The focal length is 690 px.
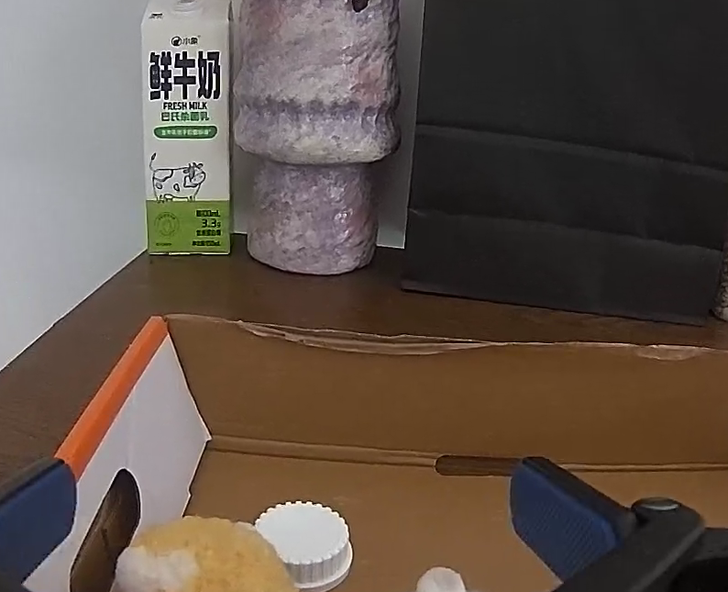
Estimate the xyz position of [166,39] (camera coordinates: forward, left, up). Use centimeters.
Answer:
(51.2, 15.7, 20.8)

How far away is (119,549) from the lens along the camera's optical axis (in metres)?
0.220

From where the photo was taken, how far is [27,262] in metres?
0.728

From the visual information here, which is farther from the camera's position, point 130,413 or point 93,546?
point 130,413

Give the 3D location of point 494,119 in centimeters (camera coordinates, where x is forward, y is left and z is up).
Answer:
(49.2, -9.8, 13.0)

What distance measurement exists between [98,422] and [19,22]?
0.583 metres

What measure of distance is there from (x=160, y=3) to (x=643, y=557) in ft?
1.811

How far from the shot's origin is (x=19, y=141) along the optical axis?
26.44 inches

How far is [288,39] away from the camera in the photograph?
476 mm

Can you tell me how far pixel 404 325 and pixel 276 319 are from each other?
92mm

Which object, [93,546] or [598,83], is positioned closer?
[93,546]

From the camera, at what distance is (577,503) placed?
4.49 inches

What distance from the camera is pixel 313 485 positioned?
1.021 feet

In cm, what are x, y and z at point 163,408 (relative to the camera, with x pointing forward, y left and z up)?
(28.5, 8.6, -4.9)

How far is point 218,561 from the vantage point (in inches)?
7.50

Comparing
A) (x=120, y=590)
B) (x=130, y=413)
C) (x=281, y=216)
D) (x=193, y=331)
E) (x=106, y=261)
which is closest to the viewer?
(x=120, y=590)

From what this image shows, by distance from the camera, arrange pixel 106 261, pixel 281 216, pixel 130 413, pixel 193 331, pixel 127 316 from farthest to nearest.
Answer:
1. pixel 106 261
2. pixel 281 216
3. pixel 127 316
4. pixel 193 331
5. pixel 130 413

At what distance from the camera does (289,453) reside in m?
0.329

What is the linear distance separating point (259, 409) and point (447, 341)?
3.73 inches

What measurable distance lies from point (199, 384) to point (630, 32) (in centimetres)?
38.7

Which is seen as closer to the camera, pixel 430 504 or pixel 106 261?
pixel 430 504

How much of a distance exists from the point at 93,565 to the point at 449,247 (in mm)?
383

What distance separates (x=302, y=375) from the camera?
315 mm
